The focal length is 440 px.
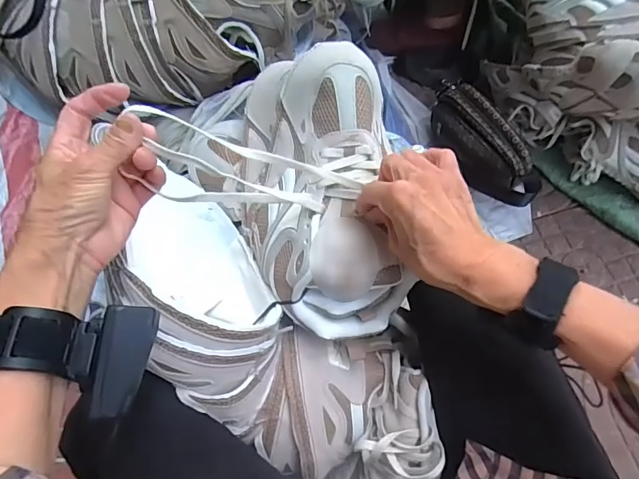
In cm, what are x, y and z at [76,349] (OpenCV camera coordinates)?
(-14.2, 6.4, 26.2)

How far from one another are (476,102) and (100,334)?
28.24 inches

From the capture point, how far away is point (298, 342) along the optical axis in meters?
0.43

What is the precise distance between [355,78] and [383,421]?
31.4 centimetres

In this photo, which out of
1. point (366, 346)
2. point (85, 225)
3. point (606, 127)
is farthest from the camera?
point (606, 127)

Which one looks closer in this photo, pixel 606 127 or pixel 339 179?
pixel 339 179

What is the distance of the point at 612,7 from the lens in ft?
2.07

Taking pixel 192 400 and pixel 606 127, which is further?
pixel 606 127

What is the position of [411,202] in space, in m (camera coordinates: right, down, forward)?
(0.065, -0.026, 0.302)

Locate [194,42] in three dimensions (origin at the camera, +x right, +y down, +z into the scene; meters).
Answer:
(-0.135, -0.214, 0.481)

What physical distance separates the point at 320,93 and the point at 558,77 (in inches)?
19.76

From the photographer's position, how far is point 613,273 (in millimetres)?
777

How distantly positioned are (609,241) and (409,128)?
44.5 cm

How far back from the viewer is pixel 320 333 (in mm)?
398

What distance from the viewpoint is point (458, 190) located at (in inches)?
12.51

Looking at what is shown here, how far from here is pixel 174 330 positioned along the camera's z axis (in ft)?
1.18

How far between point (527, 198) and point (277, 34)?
515 mm

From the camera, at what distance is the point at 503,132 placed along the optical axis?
2.450 ft

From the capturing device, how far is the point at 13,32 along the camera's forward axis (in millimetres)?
474

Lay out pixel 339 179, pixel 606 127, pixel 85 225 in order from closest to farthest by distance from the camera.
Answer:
pixel 85 225
pixel 339 179
pixel 606 127

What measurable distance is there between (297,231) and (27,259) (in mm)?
190

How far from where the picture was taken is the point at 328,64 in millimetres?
382

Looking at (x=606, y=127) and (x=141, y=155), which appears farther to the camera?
(x=606, y=127)
